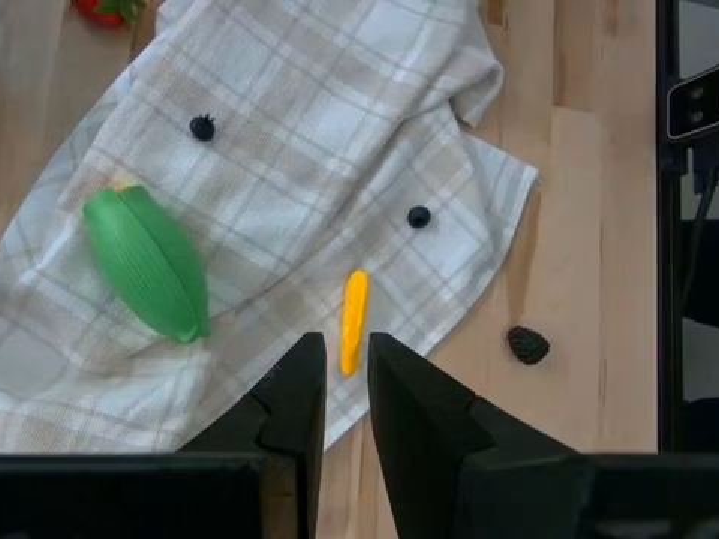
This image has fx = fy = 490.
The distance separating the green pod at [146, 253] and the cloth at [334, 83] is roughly 6.8 inches.
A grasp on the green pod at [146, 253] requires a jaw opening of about 1.8 inches.
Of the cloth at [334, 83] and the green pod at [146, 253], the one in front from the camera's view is the green pod.
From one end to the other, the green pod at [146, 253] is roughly 3.5 inches.
